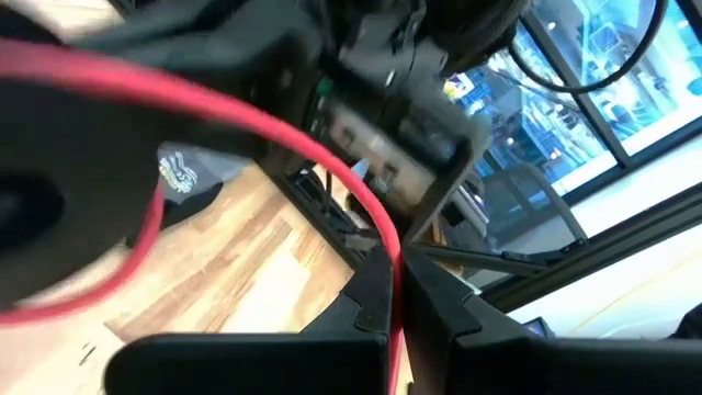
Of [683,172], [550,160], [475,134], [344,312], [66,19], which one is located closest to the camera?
[344,312]

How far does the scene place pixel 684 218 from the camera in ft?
1.386

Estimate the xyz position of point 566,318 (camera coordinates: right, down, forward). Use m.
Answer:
(1.604, 0.889, 2.663)

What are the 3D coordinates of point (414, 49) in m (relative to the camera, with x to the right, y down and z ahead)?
(0.031, -0.078, 0.182)

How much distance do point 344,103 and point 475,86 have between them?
3.321 meters

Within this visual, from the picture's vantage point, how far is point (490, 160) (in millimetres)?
3300

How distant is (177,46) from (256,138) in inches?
1.58

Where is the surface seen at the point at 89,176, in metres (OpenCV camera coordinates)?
(-0.059, -0.006, 0.079)

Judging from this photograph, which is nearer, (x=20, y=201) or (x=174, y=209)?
(x=20, y=201)

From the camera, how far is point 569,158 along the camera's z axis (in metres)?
3.113

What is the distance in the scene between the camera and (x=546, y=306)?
2.801 metres

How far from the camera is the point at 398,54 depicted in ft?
0.567

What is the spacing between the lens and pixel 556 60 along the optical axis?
283.8cm

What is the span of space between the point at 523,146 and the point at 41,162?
3533mm

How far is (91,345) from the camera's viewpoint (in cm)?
24.7

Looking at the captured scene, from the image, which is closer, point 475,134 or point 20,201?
point 20,201

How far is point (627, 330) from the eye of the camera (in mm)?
2342

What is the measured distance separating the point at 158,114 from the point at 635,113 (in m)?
3.661

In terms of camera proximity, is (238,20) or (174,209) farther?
(174,209)

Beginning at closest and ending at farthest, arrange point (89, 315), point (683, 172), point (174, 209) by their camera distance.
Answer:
point (89, 315) < point (174, 209) < point (683, 172)

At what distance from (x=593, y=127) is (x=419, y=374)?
3578 millimetres

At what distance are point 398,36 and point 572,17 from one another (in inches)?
133.35

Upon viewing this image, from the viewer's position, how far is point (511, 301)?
517 mm
